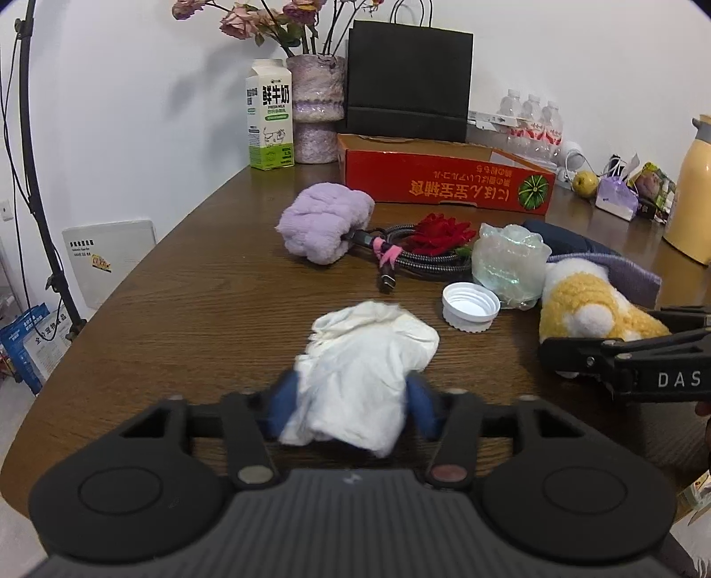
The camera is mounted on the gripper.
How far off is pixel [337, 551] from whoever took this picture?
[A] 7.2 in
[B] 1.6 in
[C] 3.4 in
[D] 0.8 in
B

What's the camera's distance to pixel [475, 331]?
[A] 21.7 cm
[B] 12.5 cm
A

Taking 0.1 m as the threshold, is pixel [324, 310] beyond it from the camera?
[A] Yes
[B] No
A

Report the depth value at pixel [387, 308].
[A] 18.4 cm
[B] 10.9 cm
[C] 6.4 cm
A

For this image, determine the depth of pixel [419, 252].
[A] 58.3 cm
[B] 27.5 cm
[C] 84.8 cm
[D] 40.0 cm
B

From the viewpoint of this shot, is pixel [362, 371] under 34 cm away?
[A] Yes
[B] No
A

